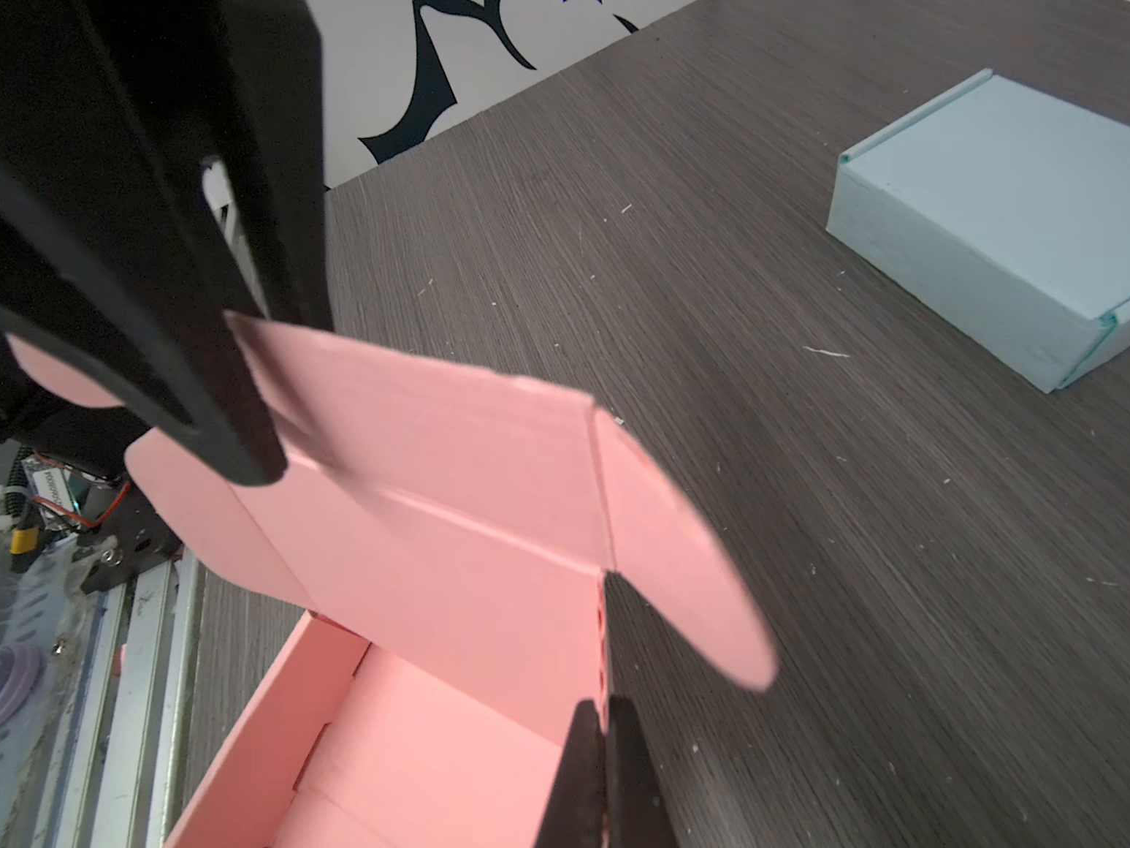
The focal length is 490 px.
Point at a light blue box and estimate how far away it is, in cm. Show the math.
Pixel: (1042, 221)
Edge pixels: (1009, 366), (1103, 117)
Size in pixels = sqrt((1103 - 1009)**2 + (366 - 117)**2) = 266 px
Real size ~ 12.4 cm
Depth = focal length * real size / size in pixels = 490 * 12.4 / 266 = 22.8 cm
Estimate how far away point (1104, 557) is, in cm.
18.8
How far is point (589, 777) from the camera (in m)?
0.07
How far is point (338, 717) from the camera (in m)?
0.22
